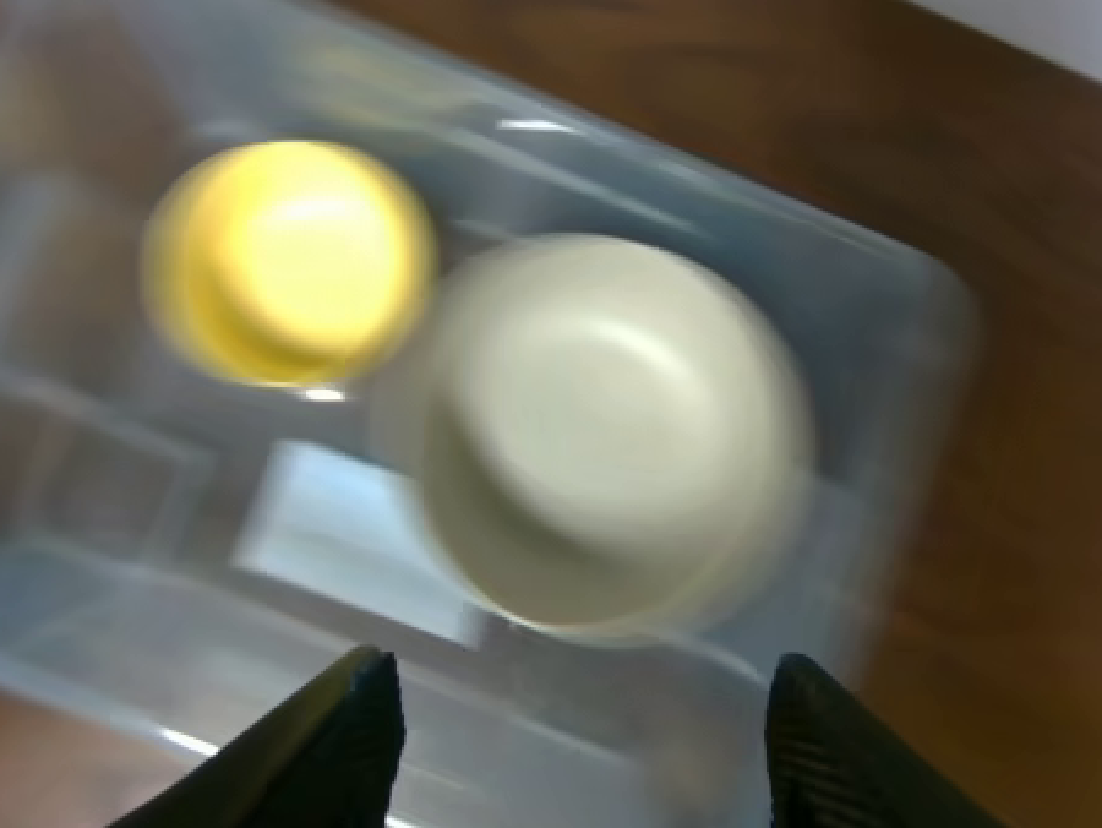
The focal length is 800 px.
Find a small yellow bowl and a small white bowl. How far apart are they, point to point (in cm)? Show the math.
Small yellow bowl: pixel (290, 238), depth ≈ 41.2 cm
Small white bowl: pixel (598, 417), depth ≈ 38.3 cm
Difference in the image plane ≈ 18.5 cm
Depth difference = 41.2 − 38.3 = 2.9 cm
Straight-line distance = √(difference in the image plane² + depth difference²) = √(18.5² + 2.9²) = 18.7 cm
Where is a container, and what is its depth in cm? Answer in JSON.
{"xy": [108, 527], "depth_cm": 41.3}
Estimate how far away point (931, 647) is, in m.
0.434
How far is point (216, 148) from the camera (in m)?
0.428
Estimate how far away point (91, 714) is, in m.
0.407
